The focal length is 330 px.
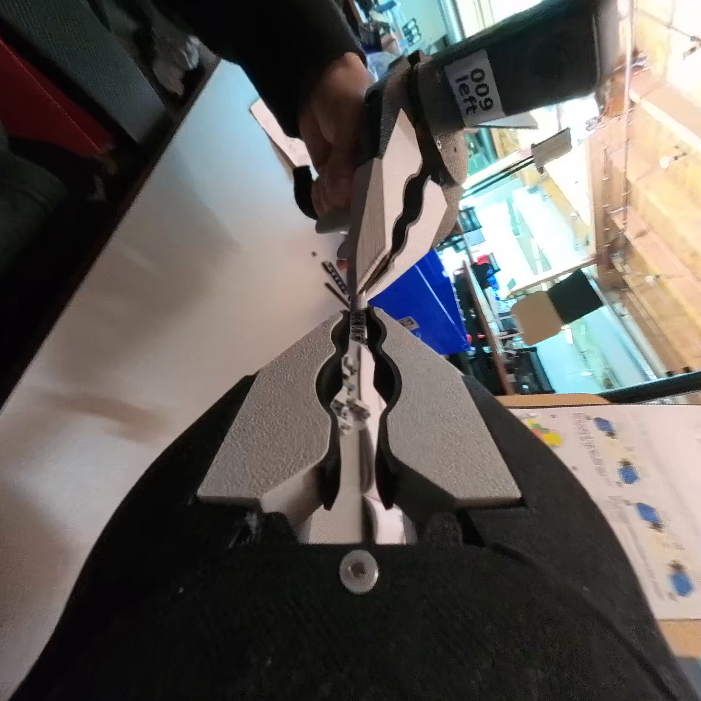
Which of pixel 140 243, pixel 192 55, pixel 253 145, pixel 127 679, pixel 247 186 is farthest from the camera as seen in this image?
pixel 192 55

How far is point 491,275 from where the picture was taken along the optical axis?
4646 mm

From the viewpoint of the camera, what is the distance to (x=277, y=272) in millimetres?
349

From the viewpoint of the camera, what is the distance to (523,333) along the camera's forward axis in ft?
6.69

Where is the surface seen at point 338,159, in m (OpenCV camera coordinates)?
(-0.007, -0.109, 0.184)

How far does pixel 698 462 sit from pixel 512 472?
68.3 cm

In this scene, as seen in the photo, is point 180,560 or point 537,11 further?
point 537,11

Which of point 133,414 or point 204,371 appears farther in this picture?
point 204,371

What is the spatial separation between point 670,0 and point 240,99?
561.6 cm

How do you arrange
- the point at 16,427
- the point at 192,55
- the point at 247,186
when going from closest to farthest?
1. the point at 16,427
2. the point at 247,186
3. the point at 192,55

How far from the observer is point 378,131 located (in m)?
0.15

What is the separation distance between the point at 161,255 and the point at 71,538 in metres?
0.17

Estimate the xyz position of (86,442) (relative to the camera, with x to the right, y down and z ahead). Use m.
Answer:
(-0.127, 0.043, 0.163)

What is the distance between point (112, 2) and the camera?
3.907 ft

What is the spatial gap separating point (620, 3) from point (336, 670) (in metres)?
6.12

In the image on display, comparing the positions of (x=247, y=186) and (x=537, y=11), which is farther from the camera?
(x=247, y=186)

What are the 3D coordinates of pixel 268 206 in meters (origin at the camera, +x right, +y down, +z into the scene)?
(-0.095, -0.168, 0.378)

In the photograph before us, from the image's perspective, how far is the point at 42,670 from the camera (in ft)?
0.15

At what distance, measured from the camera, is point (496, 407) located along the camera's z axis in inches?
3.29

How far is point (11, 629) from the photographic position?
0.13m

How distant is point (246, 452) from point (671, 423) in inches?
28.86

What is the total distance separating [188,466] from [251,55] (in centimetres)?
29.7

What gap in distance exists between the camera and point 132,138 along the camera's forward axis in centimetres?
28.9
